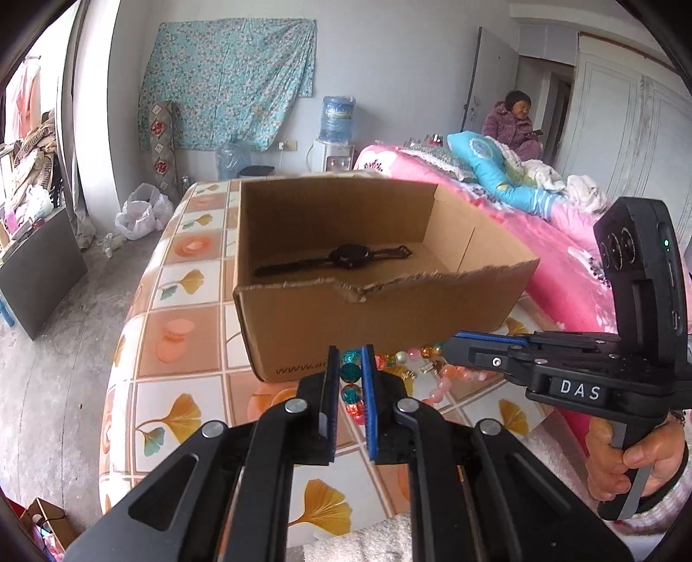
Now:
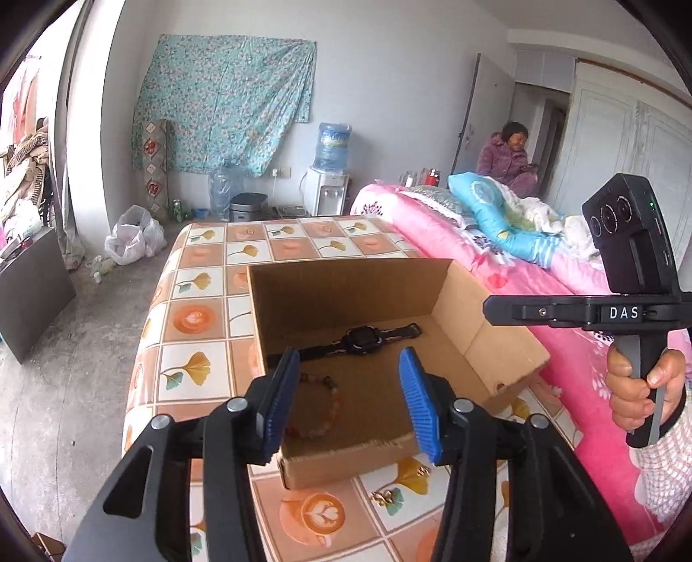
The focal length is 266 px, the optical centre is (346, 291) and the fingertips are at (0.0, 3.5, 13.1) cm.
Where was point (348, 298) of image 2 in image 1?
[337, 217]
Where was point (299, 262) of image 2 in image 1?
[287, 179]
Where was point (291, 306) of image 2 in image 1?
[281, 221]
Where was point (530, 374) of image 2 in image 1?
[517, 271]
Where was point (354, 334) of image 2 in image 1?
[342, 249]
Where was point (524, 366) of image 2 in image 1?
[511, 259]
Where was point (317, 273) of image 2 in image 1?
[305, 190]
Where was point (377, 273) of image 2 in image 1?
[366, 193]
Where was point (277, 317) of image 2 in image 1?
[267, 231]
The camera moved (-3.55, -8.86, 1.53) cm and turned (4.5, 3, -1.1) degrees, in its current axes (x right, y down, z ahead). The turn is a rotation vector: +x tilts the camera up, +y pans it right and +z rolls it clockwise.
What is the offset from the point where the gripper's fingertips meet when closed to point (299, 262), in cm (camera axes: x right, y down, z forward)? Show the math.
Same point in image 1: (287, 179)
Lens distortion: too large to triangulate
Depth by eye ≈ 30.9 cm
Right of the camera = (x − centre x) × depth ÷ focal length = (299 − 346) × 30.9 ÷ 266 = -5.5 cm
Down from the camera = (y − centre y) × depth ÷ focal length = (262 − 291) × 30.9 ÷ 266 = -3.4 cm
Offset = (right, down, depth) − fingertips = (-5.5, -3.4, 30.9) − (0.0, 3.5, 13.1) = (-5.5, -6.9, 17.8) cm
Would the fingertips close on that exact spot? no
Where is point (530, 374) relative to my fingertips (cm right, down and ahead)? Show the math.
Same point in image 1: (517, 271)
Lens distortion: too large to triangulate
Depth by eye ≈ 21.5 cm
Right of the camera ≈ 18.8 cm
Down from the camera ≈ 8.5 cm
Offset = (right, down, depth) − fingertips = (18.8, 8.5, 21.5) − (0.0, 3.5, 13.1) = (18.8, 5.0, 8.4) cm
Would the fingertips close on that exact spot? no
